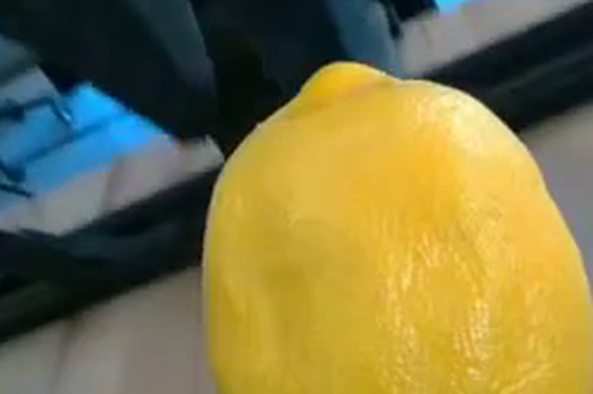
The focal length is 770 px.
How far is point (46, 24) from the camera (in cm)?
12.8
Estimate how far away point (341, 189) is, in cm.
8.0
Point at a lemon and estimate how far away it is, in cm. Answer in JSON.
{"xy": [398, 340], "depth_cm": 7.5}
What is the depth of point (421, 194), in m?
0.08
